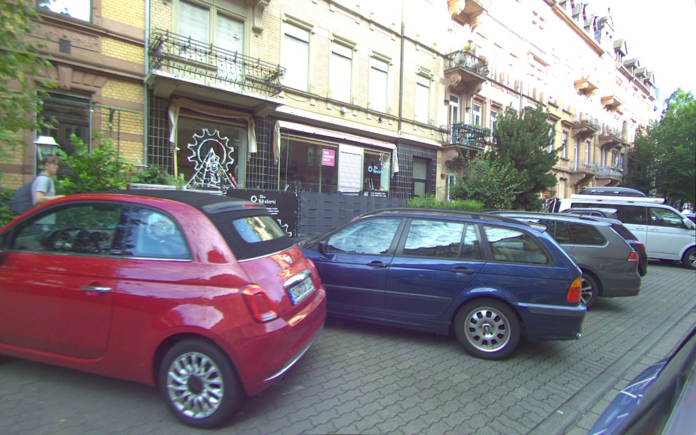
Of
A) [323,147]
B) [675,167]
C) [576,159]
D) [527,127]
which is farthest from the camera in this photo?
[675,167]

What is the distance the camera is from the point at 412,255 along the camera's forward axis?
476 cm

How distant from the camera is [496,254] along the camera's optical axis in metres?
3.80

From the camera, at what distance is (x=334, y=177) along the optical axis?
16565 mm

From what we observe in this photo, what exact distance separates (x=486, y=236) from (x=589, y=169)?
30.6 meters

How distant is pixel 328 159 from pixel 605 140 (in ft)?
104

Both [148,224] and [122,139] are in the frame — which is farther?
[122,139]

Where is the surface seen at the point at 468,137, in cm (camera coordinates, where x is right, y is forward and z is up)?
(679, 1950, 396)

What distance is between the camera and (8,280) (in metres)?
2.68

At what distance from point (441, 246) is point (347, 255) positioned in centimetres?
178

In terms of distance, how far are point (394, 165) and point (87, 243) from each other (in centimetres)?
1400

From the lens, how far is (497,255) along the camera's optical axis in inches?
149

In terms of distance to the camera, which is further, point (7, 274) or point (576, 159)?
point (576, 159)

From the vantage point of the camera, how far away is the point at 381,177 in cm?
1643

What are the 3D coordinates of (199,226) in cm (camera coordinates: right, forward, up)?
(-102, 254, -9)

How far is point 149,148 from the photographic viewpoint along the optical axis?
9.86 meters

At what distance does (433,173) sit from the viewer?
1787cm

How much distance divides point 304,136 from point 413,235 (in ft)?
30.2

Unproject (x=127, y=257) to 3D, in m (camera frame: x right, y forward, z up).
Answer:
(-1.55, 2.58, -0.30)

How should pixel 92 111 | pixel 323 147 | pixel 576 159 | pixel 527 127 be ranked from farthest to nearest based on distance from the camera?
pixel 576 159 > pixel 527 127 > pixel 323 147 > pixel 92 111

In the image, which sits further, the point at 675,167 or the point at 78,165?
the point at 675,167

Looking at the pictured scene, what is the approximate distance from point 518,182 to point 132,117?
1495cm

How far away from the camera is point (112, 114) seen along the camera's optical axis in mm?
9134
